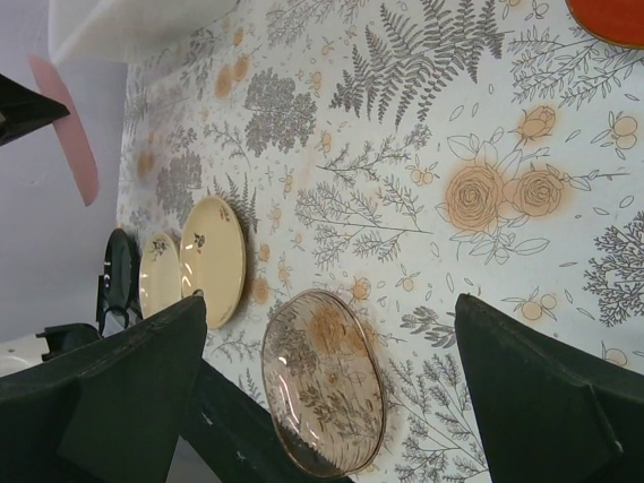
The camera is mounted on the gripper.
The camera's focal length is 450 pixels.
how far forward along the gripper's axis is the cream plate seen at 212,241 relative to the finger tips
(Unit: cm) around 26.5 cm
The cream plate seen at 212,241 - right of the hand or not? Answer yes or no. no
